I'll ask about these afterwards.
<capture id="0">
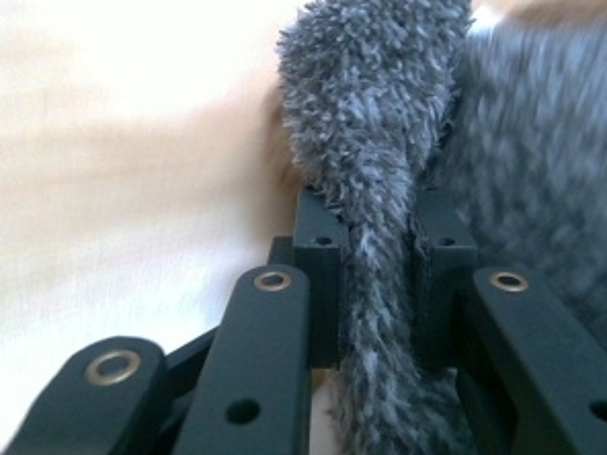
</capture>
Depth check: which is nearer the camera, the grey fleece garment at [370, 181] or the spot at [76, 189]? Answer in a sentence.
Of the grey fleece garment at [370, 181] and the spot at [76, 189], the camera is closer to the grey fleece garment at [370, 181].
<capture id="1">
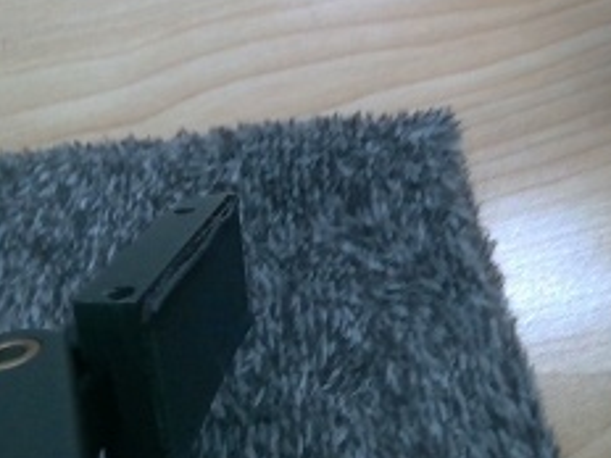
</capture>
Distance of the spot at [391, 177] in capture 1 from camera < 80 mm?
no
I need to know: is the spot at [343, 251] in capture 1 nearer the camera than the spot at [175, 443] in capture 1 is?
no
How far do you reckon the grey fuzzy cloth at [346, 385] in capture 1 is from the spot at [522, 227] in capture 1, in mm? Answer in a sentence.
distance from the grey fuzzy cloth at [346, 385] in capture 1 to the spot at [522, 227] in capture 1 is roughly 62 mm
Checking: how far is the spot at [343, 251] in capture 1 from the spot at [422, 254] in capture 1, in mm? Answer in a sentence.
Between the spot at [343, 251] in capture 1 and the spot at [422, 254] in capture 1, the distance is 18 mm.
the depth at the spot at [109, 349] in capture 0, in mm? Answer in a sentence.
The camera is separated from the spot at [109, 349] in capture 0 by 66 mm.
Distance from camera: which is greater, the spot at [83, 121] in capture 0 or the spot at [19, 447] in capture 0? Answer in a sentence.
As for the spot at [83, 121] in capture 0 and the spot at [19, 447] in capture 0, the farther away is the spot at [83, 121] in capture 0.
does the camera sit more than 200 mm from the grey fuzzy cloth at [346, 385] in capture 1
no
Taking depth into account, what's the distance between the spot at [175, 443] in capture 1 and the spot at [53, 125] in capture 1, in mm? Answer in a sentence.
The real-world distance between the spot at [175, 443] in capture 1 and the spot at [53, 125] in capture 1 is approximately 122 mm.
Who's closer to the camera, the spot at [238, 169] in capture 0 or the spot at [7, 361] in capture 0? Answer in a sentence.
Between the spot at [238, 169] in capture 0 and the spot at [7, 361] in capture 0, the one more in the foreground is the spot at [7, 361] in capture 0.
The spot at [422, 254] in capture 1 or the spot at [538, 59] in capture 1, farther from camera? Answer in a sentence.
From the camera's viewpoint, the farther of the spot at [422, 254] in capture 1 and the spot at [538, 59] in capture 1 is the spot at [538, 59] in capture 1.
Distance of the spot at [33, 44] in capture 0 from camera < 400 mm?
yes
